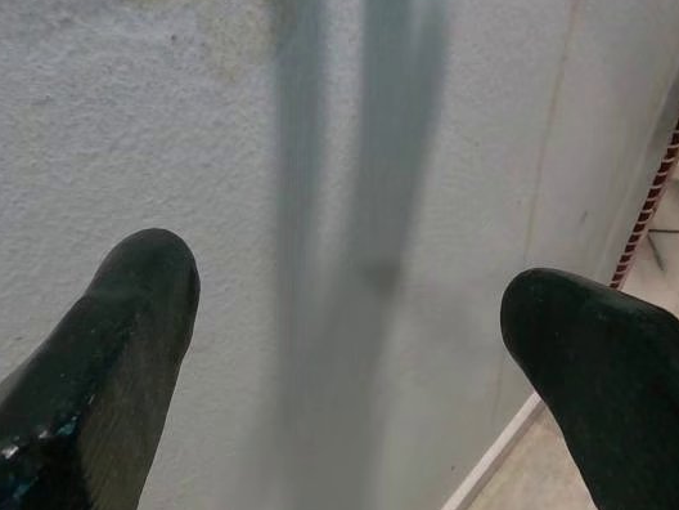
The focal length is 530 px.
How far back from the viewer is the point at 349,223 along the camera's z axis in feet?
0.752

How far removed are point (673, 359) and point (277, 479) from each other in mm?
257

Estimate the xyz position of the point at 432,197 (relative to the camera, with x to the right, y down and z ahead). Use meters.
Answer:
(0.048, -0.030, 0.274)

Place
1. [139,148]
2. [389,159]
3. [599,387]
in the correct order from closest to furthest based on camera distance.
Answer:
[599,387] < [139,148] < [389,159]

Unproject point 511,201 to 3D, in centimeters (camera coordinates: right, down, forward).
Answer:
(11.5, -3.6, 35.6)

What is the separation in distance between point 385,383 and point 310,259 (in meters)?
0.149

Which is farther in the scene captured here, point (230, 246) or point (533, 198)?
point (533, 198)

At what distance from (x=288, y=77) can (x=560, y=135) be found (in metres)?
0.265

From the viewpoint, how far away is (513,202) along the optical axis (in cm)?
36.2

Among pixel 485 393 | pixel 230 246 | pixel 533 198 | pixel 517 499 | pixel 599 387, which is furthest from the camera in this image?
pixel 517 499

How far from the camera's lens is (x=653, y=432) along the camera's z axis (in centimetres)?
6.7

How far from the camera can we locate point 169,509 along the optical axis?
0.739ft

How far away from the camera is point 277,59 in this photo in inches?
6.41

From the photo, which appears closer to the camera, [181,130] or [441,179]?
[181,130]

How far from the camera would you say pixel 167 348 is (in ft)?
0.279

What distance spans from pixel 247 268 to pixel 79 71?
0.092 m

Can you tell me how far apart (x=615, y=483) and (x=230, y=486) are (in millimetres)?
217

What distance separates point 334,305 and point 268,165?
0.305ft

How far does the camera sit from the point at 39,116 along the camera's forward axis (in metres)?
0.121

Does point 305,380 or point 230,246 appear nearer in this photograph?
point 230,246

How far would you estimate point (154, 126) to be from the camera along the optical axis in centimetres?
14.4

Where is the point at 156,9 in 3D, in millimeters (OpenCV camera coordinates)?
(-46, -62, 130)

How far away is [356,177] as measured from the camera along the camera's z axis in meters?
0.218
